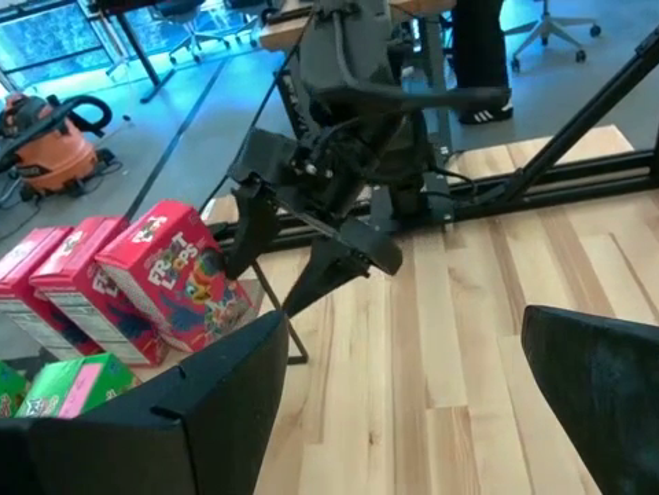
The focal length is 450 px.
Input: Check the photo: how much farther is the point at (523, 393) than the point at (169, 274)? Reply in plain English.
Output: The extra depth of the point at (523, 393) over the point at (169, 274) is 9 centimeters.
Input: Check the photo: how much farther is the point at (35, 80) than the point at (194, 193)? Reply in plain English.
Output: The extra depth of the point at (35, 80) over the point at (194, 193) is 172 centimeters.
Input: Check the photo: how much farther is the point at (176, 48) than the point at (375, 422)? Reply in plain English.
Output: The extra depth of the point at (176, 48) over the point at (375, 422) is 396 centimeters.
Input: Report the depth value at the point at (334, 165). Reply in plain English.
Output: Measured from the camera, the point at (334, 165) is 35 centimeters away.
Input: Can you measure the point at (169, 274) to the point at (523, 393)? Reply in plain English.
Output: From the point at (169, 274) to the point at (523, 393) it is 36 centimeters.
